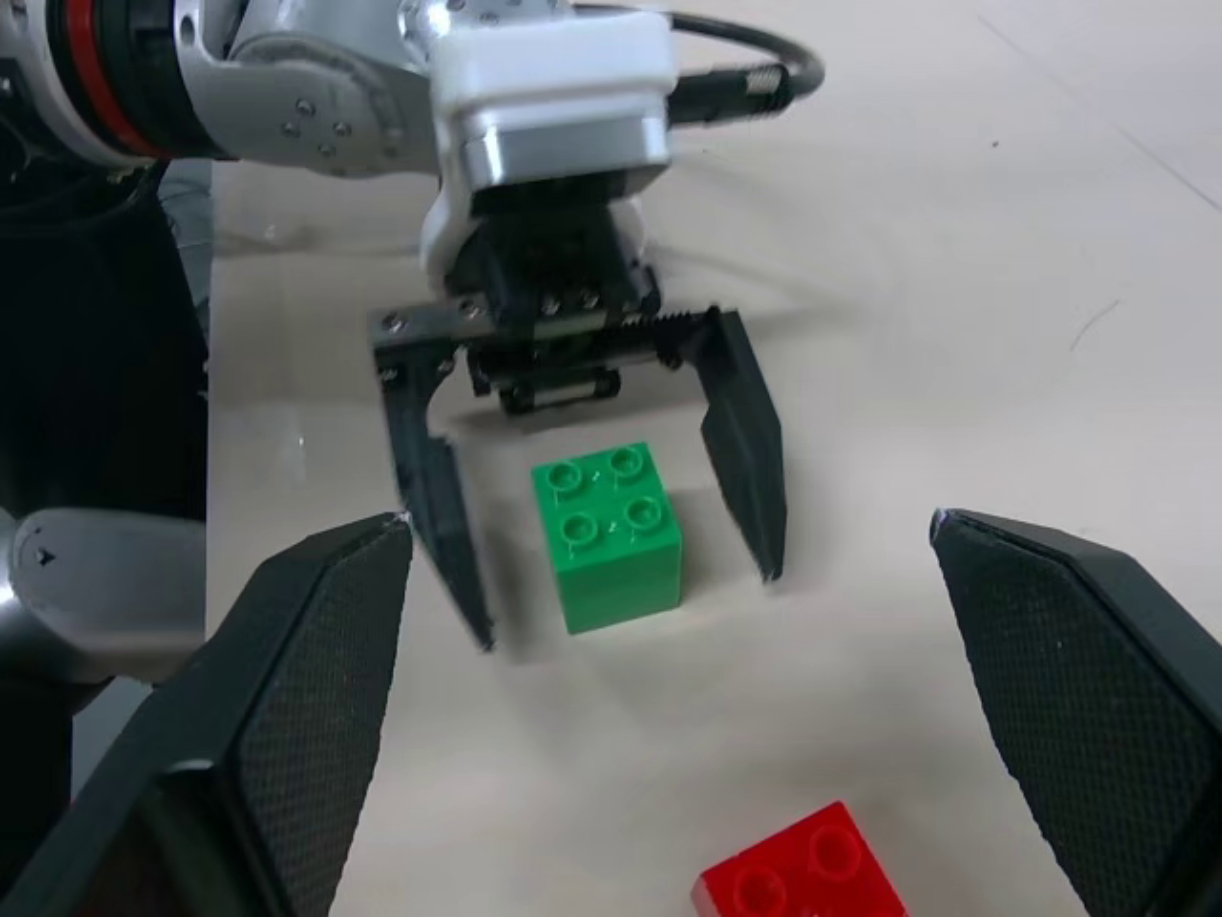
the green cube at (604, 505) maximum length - 46 millimeters
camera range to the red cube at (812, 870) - 135 millimeters
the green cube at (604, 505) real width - 31 millimeters
